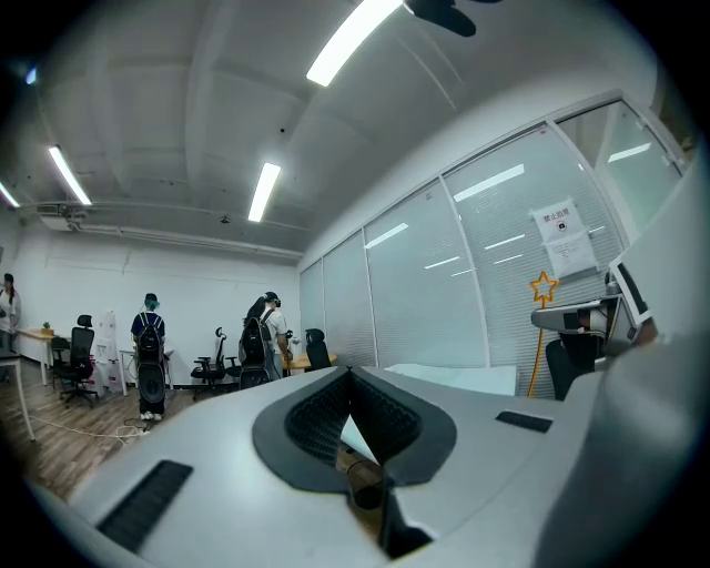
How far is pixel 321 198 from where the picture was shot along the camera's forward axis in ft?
10.590

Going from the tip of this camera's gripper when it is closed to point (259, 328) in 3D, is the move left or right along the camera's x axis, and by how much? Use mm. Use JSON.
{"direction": "left", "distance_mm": 913}

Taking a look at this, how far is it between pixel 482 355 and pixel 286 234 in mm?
4240

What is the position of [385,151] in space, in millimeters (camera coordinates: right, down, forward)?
(434, -1829, 1938)

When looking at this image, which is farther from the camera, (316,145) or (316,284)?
(316,284)

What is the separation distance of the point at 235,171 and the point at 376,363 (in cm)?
377.4

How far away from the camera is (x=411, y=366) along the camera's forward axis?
53.69 inches

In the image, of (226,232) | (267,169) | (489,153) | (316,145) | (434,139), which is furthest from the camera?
(226,232)

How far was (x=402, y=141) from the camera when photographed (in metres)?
1.716

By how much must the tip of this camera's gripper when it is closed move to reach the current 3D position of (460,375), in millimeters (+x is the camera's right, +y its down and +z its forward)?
(721, 574, 836)

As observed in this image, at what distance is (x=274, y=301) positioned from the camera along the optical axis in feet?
5.719

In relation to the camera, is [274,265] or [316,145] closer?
[316,145]

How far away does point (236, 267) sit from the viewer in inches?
126.73

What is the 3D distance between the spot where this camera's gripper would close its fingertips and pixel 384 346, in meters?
1.785

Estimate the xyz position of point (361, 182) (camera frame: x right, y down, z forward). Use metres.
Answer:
(0.107, -1.530, 2.300)

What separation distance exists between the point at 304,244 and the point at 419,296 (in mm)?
3031

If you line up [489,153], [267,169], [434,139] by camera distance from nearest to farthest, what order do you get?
[489,153], [434,139], [267,169]

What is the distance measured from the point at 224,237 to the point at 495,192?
176.20 inches

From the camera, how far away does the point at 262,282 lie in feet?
11.440

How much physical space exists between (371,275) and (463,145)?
1.690 m

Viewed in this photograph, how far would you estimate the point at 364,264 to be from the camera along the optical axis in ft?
6.941

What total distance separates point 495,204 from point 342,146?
2.314m

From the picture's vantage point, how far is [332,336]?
8.388 feet

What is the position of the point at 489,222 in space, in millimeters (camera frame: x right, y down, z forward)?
(1039, -471, 1035)

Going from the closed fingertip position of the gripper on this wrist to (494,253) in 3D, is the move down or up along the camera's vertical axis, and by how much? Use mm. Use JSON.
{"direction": "up", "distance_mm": 277}

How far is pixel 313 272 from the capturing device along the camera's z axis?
10.716 feet

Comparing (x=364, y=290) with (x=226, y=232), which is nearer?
(x=364, y=290)
